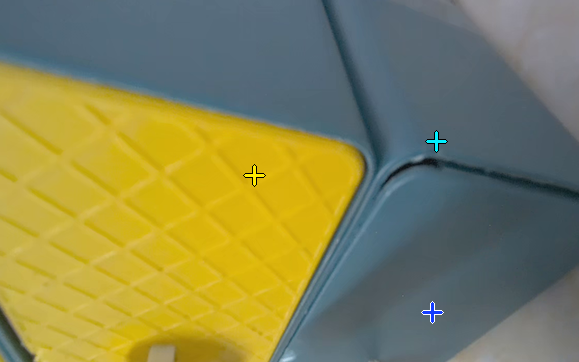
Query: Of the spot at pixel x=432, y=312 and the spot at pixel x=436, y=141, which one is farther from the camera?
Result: spot at pixel x=432, y=312
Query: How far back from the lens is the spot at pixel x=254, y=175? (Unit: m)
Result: 0.064
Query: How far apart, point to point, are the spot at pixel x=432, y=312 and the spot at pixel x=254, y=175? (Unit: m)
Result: 0.077
